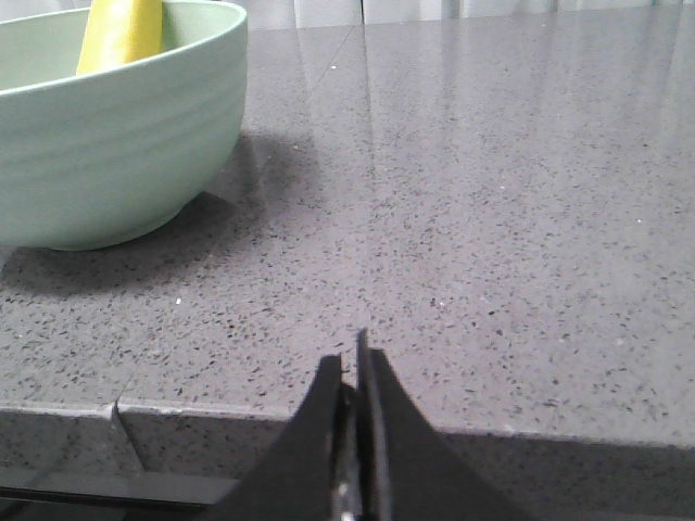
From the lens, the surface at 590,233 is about 0.25 metres away.
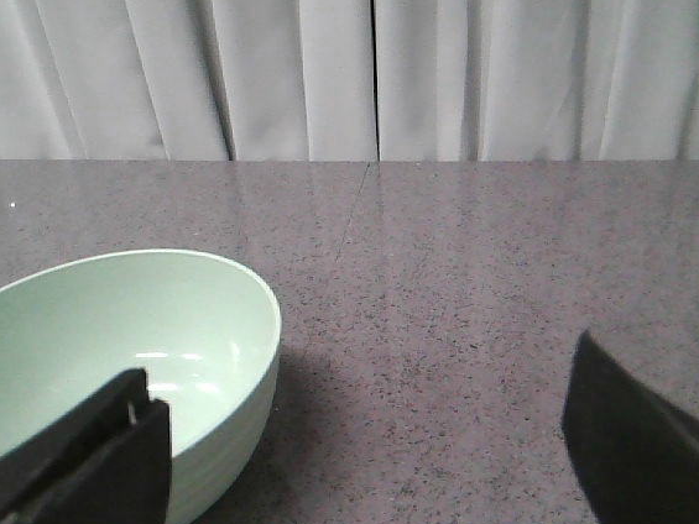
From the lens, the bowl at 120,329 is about 0.41 metres away.
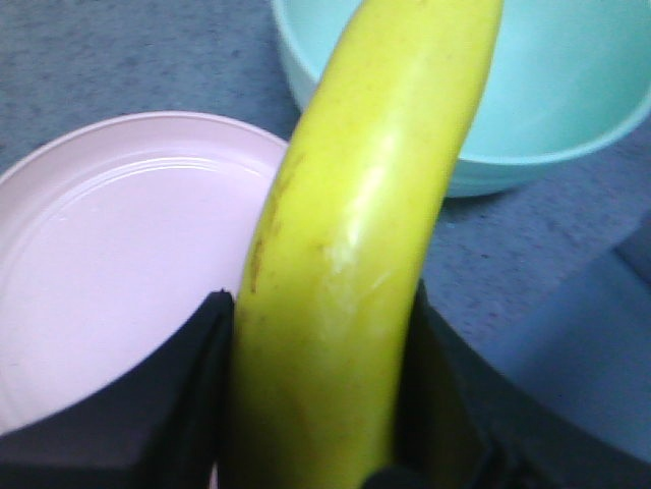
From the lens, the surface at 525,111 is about 0.31 metres away.
